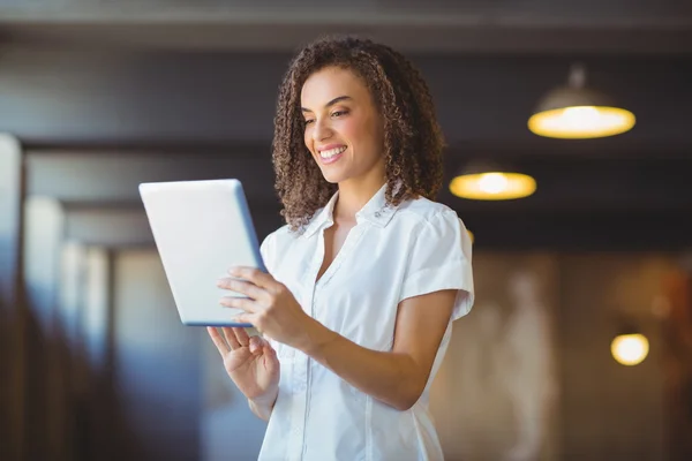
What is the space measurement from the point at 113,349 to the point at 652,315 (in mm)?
7527

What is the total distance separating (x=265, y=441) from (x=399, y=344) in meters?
0.32

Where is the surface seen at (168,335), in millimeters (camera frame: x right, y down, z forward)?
(-2556, 1524, 15125)

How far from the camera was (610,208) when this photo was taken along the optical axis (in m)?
11.6

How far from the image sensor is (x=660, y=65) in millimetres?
7078

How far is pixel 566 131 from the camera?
5.13 m

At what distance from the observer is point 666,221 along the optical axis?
13203mm

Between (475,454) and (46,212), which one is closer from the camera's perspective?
(46,212)

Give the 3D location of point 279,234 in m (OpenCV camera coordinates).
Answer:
(-0.13, 0.01, 1.99)

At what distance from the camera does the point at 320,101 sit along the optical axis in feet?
6.05

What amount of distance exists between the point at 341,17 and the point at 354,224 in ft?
13.7

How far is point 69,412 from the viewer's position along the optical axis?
13.4 m

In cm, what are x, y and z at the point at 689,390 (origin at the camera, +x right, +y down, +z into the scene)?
(436, 203, 1332)

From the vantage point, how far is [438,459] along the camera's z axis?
70.8 inches

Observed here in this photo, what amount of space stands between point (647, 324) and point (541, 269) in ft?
5.01

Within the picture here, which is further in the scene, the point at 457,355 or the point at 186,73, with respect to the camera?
the point at 457,355

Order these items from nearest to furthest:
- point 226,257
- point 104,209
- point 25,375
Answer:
point 226,257 < point 25,375 < point 104,209

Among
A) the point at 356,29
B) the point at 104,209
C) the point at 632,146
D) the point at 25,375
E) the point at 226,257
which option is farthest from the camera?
the point at 104,209

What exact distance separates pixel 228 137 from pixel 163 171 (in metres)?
2.68

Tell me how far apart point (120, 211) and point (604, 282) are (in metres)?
6.26

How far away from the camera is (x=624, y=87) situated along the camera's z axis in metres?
7.05

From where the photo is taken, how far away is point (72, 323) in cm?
1339

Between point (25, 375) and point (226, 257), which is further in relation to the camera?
point (25, 375)
